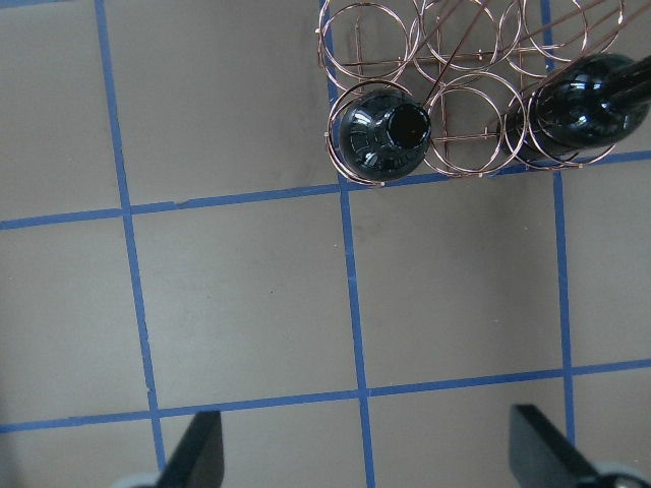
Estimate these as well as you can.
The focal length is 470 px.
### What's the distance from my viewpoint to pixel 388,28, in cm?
50.9cm

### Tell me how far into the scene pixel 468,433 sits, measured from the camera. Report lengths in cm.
55.4cm

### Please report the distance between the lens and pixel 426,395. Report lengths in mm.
550mm

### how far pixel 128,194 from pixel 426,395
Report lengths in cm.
41.2cm

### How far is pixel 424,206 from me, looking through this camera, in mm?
528mm

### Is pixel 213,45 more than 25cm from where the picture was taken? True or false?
True

